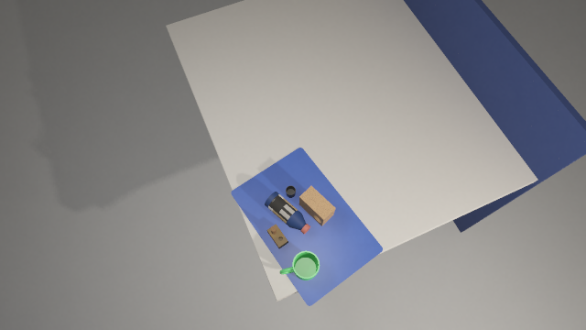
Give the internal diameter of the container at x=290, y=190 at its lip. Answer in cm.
3

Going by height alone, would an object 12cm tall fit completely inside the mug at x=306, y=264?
no

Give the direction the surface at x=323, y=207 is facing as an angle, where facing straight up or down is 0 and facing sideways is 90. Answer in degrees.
0

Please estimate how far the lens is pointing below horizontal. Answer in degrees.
66

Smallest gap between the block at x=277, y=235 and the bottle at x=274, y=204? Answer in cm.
2

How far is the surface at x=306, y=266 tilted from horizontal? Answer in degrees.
0

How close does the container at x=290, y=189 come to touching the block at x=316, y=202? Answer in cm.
3

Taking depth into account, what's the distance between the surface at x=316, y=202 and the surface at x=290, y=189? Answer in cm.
12

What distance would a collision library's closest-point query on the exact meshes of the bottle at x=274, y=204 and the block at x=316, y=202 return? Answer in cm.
2

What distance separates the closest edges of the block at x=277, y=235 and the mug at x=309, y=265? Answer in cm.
5

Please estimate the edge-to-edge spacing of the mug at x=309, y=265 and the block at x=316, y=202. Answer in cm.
10

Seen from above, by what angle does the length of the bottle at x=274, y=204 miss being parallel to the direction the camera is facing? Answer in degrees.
48

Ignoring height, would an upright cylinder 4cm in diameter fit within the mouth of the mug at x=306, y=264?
yes

